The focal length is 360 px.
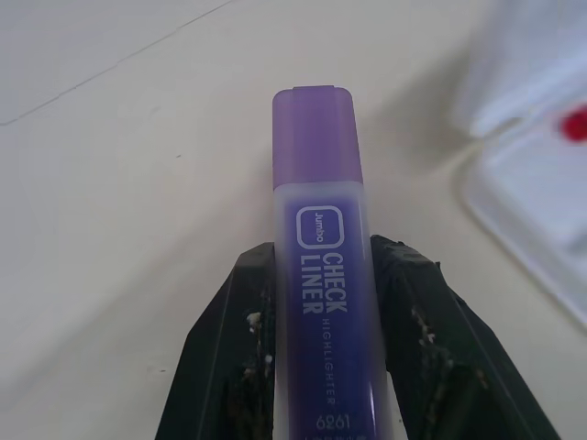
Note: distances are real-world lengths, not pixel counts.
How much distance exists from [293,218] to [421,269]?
0.031 metres

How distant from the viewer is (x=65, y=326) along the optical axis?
118mm

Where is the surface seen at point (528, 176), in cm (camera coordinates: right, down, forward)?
(8.6, -1.7, 13.1)

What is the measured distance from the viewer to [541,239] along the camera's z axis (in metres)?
0.122

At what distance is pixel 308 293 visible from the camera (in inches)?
3.13

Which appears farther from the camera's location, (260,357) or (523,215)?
(523,215)

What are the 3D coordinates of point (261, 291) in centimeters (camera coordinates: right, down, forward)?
(-0.6, 1.3, 7.0)

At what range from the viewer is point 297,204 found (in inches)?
3.48

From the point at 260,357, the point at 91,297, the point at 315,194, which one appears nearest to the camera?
the point at 260,357

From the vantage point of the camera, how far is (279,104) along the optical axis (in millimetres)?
102

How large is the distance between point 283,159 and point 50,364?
98 millimetres

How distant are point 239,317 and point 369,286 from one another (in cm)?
3.1

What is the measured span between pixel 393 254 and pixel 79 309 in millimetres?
104

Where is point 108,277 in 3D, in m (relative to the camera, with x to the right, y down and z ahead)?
(-0.063, 0.018, 0.124)

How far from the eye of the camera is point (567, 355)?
108mm

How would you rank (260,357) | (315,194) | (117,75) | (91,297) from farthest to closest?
(117,75) > (91,297) > (315,194) > (260,357)

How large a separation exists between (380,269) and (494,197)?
7.3cm

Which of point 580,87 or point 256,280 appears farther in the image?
point 580,87

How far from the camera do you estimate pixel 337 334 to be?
0.076 meters

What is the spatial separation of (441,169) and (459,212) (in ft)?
0.058

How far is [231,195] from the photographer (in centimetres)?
13.3

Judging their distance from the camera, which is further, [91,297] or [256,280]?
[91,297]

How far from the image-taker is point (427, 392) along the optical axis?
6.2 cm
